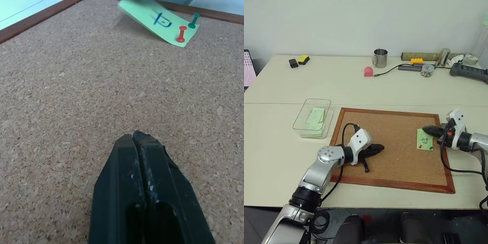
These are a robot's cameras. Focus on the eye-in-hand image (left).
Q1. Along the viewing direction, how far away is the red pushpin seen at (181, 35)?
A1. 18.9 centimeters.

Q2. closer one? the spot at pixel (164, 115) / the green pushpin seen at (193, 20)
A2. The spot at pixel (164, 115).

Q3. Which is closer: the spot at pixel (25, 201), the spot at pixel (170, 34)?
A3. The spot at pixel (25, 201).

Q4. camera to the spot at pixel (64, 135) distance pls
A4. 11.1 centimeters.

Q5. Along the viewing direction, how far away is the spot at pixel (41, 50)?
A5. 17.0 centimeters.

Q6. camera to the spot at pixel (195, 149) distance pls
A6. 10.6 centimeters.

